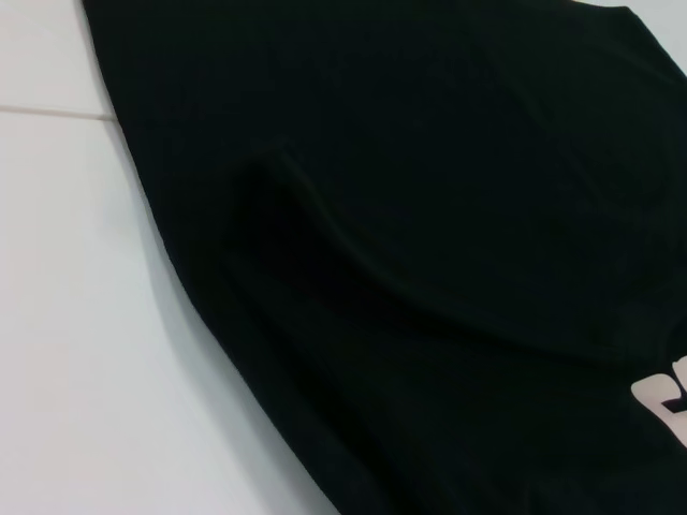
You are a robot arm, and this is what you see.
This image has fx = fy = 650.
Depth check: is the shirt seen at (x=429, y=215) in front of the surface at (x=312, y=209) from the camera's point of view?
no

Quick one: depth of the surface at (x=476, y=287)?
Roughly 293 millimeters.

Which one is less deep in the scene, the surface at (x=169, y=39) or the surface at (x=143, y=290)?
I'd say the surface at (x=143, y=290).

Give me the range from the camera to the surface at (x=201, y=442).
It's 203 millimeters away.

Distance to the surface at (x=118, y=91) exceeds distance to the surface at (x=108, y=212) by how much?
Around 43 millimeters, I think.

